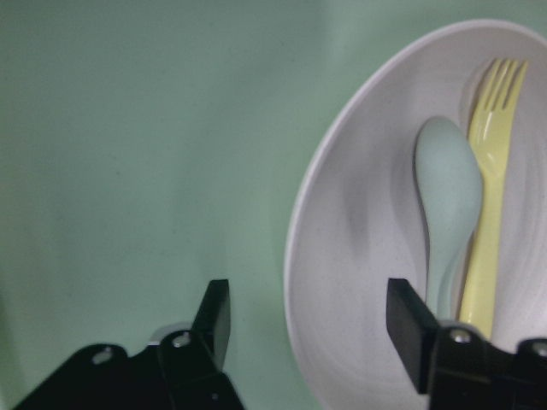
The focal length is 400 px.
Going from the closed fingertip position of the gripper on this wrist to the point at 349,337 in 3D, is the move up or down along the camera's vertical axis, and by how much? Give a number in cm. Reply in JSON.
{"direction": "down", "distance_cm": 2.7}

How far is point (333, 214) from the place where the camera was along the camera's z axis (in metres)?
0.172

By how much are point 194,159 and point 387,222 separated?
0.096 meters

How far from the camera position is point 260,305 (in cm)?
17.3

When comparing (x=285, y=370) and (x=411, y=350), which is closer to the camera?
(x=411, y=350)

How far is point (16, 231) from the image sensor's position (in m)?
0.128

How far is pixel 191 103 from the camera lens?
144 millimetres

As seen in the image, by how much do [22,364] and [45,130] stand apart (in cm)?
8.0

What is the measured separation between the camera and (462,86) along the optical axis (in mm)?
188

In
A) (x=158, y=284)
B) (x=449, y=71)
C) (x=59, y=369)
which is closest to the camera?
(x=59, y=369)

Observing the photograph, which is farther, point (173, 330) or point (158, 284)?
point (158, 284)

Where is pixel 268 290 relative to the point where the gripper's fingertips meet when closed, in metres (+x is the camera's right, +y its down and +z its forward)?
(-0.017, -0.001, 0.014)

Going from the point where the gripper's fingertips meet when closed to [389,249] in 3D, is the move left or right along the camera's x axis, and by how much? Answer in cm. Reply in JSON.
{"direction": "right", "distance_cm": 4.1}

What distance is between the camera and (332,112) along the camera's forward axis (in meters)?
0.170

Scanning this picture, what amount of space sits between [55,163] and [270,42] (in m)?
0.087

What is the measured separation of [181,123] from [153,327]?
0.258 ft

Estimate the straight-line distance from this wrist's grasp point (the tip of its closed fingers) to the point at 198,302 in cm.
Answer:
4.4

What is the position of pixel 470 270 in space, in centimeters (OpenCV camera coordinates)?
(10.2, 3.6, 21.4)

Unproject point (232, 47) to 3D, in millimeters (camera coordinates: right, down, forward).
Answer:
(-17, -57, 146)

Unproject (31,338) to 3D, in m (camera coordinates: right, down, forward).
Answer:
(-0.085, 0.046, 0.136)

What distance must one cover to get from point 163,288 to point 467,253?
159 millimetres

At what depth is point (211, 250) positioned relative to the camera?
0.520 ft

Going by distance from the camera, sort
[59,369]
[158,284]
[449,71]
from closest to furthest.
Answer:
[59,369] < [158,284] < [449,71]

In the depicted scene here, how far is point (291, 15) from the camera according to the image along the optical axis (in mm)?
152

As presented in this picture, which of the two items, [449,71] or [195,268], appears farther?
[449,71]

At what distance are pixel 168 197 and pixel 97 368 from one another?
67 millimetres

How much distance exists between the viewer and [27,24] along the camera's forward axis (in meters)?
0.119
